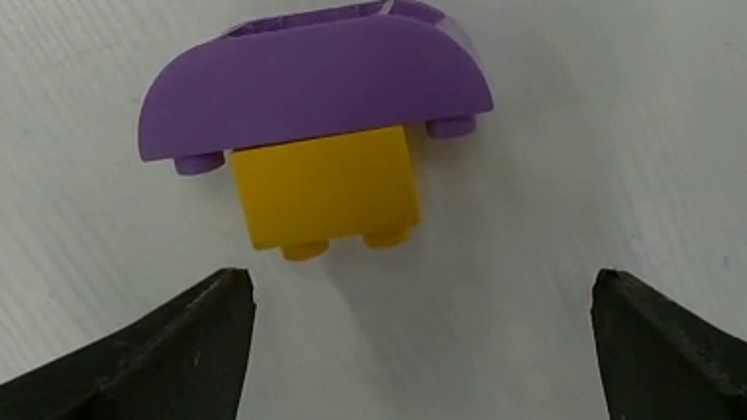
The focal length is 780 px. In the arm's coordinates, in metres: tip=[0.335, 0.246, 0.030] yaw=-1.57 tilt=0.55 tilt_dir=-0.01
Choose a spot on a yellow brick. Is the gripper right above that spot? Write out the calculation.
Yellow brick: pixel (314, 191)
Where the gripper would land: (420, 237)
Error right in the image ≈ -0.017 m
Error up in the image ≈ 0.022 m
Image right, in the arm's axes = (cos(yaw), sin(yaw)) = (cos(-1.57), sin(-1.57)) = (0.001, -1.000)
Image up, in the arm's axes = (-sin(yaw), cos(yaw)) = (1.000, 0.001)
Move = error right * image right + error up * image up = -0.017 * (0.001, -1.000) + 0.022 * (1.000, 0.001) = (0.022, 0.017) m
Goal = tip + move = (0.335, 0.246) + (0.022, 0.017) = (0.357, 0.263) m
Distance to move = sqrt(0.022^2 + 0.017^2) = 0.028 m
Lined up (within 0.02 m)? 0.028 >= 0.02, so no
